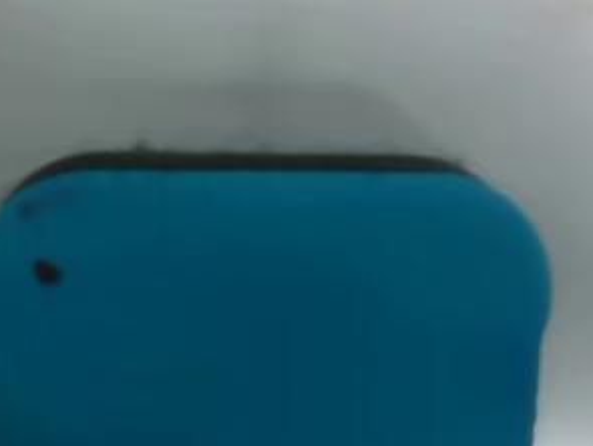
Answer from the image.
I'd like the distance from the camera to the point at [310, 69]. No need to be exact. approx. 14 cm
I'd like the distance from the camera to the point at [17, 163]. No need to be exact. approx. 13 cm
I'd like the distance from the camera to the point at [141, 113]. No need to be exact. approx. 13 cm
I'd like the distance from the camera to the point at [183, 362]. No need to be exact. approx. 12 cm
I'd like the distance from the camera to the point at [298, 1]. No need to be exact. approx. 13 cm
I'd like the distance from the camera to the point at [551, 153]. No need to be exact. approx. 14 cm
